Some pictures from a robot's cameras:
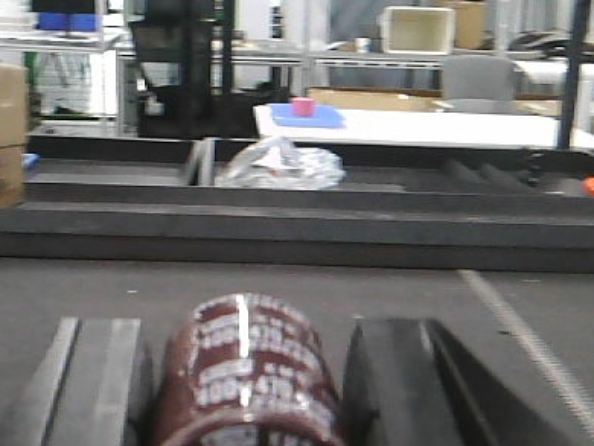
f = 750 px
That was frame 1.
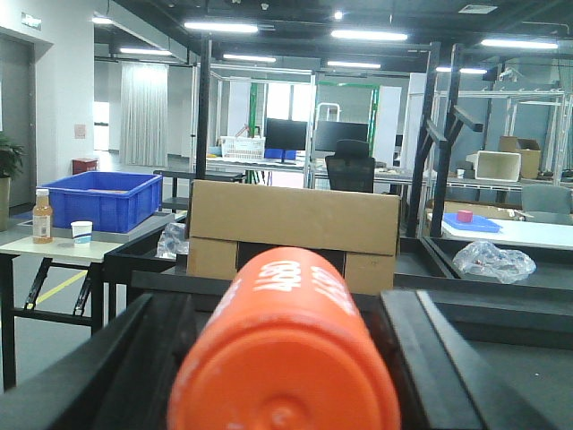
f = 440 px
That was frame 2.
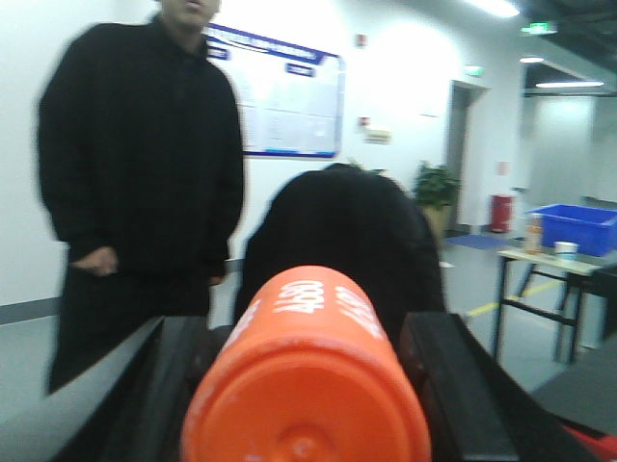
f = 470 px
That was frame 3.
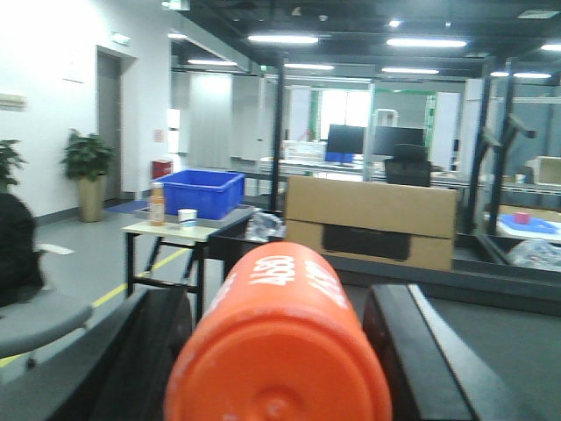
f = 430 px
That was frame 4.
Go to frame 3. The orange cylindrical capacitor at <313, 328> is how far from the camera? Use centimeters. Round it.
9 cm
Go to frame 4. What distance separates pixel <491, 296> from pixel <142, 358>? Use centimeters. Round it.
119 cm
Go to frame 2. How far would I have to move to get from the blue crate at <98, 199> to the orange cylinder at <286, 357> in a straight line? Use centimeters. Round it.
156 cm
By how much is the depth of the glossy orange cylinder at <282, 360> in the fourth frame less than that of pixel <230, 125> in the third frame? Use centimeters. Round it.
120 cm
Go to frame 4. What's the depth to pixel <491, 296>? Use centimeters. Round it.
110 cm
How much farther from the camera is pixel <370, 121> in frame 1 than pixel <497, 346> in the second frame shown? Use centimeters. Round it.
141 cm
